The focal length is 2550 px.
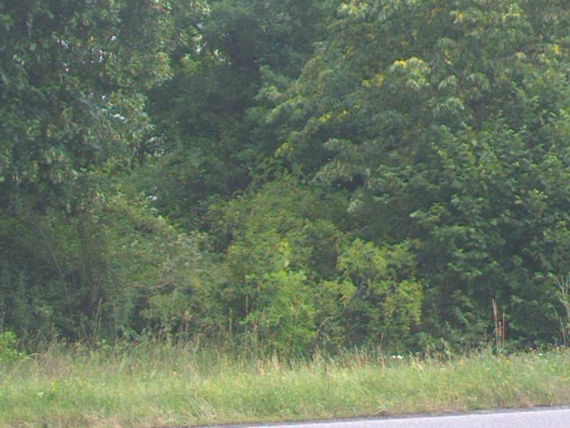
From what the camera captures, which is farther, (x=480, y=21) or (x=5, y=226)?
(x=5, y=226)

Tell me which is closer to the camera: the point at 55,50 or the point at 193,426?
the point at 193,426

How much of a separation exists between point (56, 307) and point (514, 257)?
5.86 meters

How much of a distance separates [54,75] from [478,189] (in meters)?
5.18

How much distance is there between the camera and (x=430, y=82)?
2981 cm

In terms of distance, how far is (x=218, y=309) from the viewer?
3108cm

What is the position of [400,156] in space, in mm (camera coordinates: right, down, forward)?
(1407, -696, 31022)

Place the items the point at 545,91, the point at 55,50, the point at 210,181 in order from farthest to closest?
1. the point at 210,181
2. the point at 545,91
3. the point at 55,50

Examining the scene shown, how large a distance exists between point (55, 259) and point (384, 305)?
212 inches

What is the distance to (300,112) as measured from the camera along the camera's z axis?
3144 centimetres

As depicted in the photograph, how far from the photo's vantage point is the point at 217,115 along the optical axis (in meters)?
36.8

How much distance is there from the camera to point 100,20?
91.0 feet

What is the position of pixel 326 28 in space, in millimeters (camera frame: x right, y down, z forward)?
(602, -2652, 36796)

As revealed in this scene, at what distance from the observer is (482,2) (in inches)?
1203

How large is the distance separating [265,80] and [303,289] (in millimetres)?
8828

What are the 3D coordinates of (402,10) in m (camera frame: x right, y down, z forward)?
(1.41, -2.42, 30.61)

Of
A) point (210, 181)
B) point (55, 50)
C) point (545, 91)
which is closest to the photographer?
point (55, 50)

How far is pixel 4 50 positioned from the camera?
91.0 ft

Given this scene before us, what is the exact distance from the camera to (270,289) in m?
29.2

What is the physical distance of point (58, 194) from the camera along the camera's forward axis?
31389 millimetres

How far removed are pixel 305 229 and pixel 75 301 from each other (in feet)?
10.5

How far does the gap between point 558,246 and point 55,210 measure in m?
6.27

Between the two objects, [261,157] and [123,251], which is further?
[261,157]
